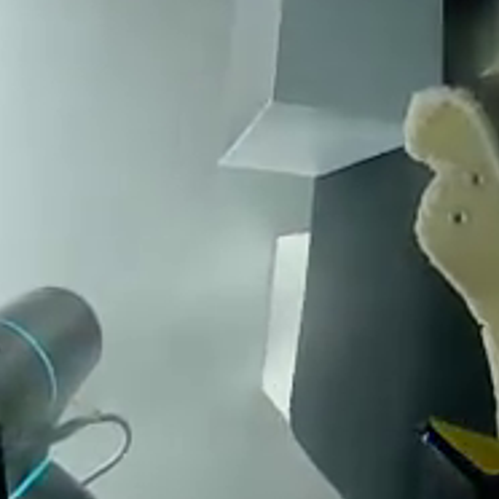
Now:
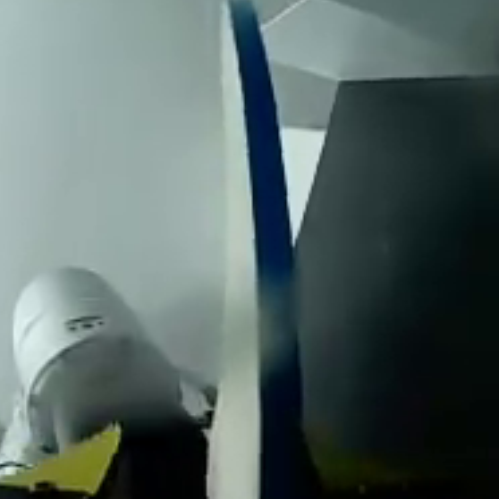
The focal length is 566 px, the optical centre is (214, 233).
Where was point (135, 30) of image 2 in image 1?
[128, 164]
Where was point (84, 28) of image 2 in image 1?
[81, 167]
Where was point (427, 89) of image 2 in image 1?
[382, 162]
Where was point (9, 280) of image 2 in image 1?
hidden
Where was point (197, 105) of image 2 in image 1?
[194, 227]
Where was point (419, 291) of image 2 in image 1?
[401, 321]
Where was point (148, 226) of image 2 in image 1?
[165, 345]
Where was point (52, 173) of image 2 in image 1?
hidden
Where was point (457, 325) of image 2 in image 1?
[432, 335]
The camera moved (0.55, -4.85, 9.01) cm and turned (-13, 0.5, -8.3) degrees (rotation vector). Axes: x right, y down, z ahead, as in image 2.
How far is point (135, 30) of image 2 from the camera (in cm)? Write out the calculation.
In image 1: (128, 164)
Lens distortion: too large to triangulate
Depth: about 142.3 cm
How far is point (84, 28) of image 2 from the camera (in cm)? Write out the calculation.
In image 1: (81, 167)
Lens distortion: too large to triangulate
Depth: about 140.7 cm
